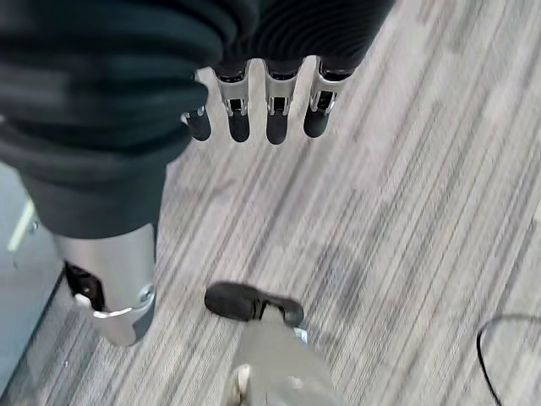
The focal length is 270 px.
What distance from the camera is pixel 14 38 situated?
0.124ft

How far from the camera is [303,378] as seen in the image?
0.268 metres

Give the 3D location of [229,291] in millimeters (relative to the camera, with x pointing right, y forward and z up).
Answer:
(-50, 484, -138)

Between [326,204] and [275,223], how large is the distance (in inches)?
4.04

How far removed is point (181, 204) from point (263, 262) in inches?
7.73

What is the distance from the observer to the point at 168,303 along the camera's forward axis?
498 mm

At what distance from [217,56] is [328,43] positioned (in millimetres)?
39

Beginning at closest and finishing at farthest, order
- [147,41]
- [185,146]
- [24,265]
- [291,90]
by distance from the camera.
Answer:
[147,41] < [185,146] < [291,90] < [24,265]

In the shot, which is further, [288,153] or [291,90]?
[288,153]

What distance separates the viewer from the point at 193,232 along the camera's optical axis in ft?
1.682

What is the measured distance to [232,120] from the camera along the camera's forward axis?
0.532 feet

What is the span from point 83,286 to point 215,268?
0.445 meters

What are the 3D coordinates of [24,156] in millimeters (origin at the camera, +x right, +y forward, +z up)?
(-40, 46, 10)

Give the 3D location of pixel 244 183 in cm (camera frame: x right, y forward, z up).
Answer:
(-2.4, 51.5, 6.3)

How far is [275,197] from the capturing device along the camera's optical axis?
0.508 meters

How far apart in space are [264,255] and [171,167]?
256 mm

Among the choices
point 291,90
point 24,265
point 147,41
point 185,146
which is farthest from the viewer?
point 24,265

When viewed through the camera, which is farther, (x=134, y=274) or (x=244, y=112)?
(x=244, y=112)

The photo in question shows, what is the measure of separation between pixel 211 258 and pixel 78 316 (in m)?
0.282

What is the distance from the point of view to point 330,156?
51.0 cm

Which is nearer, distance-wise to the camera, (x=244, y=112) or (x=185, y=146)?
(x=185, y=146)

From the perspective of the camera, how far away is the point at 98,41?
40mm

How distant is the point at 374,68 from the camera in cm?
52.2
